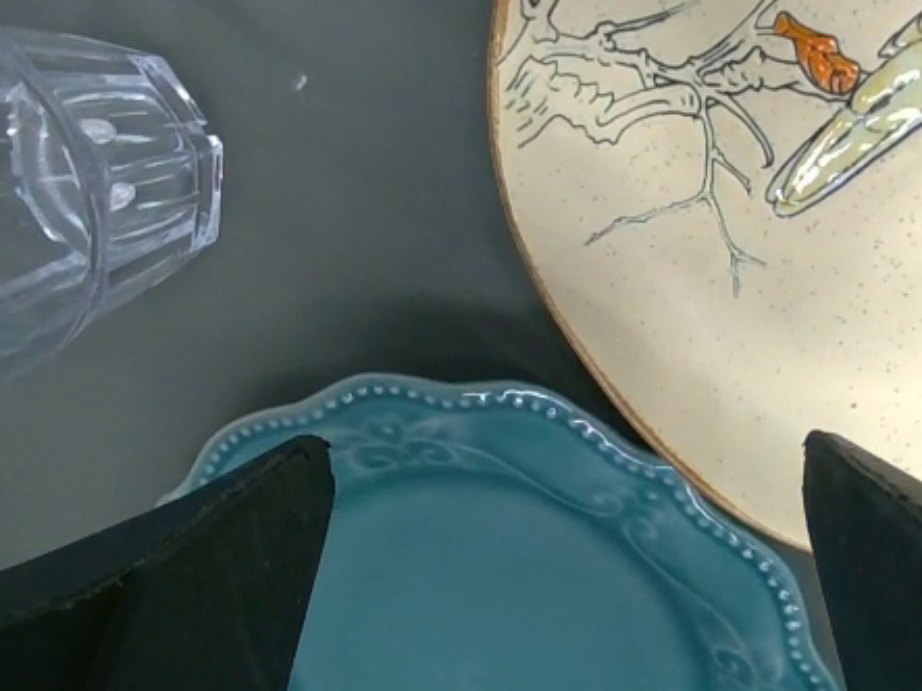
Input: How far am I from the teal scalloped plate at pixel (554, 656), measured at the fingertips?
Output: About 11.3 cm straight-line.
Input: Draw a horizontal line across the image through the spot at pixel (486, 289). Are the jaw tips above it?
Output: No.
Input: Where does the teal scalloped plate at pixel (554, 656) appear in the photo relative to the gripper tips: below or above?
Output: In the photo, the teal scalloped plate at pixel (554, 656) is below the gripper tips.
